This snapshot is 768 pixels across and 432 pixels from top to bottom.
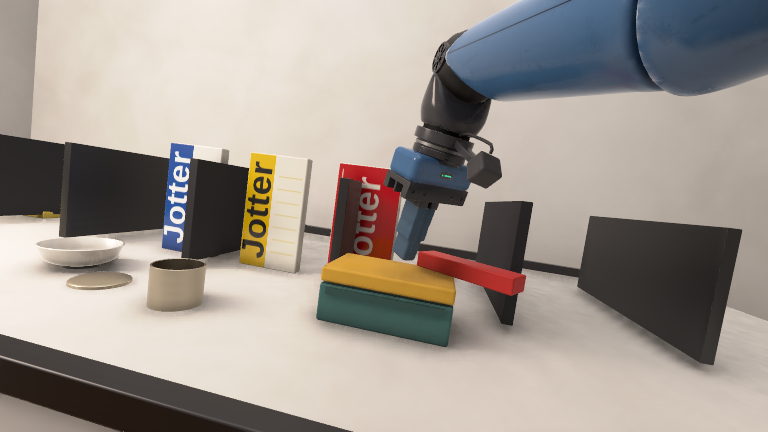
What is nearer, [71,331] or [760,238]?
[71,331]

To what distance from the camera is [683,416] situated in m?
0.301

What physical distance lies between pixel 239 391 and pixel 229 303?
0.632 ft

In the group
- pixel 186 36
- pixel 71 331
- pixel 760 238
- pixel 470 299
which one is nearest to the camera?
pixel 71 331

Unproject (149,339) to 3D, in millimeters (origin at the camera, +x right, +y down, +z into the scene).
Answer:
(-231, 122, 308)

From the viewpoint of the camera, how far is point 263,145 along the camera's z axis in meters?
1.258

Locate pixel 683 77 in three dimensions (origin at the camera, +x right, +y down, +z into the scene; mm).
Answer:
(131, -61, 137)

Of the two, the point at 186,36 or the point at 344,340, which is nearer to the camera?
the point at 344,340

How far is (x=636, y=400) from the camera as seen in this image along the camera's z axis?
1.042 feet

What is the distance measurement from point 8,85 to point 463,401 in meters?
2.435

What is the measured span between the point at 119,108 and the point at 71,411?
1643mm

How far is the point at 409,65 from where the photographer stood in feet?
3.740

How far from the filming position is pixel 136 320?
34.1 cm

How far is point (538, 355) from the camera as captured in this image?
390 millimetres

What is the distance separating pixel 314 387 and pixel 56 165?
959mm

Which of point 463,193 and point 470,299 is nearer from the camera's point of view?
point 463,193

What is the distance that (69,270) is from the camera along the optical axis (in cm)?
45.9

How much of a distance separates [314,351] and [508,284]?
0.763ft

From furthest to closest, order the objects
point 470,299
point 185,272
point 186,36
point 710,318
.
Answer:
point 186,36, point 470,299, point 710,318, point 185,272

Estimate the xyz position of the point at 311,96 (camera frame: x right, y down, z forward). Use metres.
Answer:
(-0.281, -0.464, 1.213)

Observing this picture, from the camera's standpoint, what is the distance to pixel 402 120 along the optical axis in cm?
115.3

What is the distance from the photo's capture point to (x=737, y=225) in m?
0.977

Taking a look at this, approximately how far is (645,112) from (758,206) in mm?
438
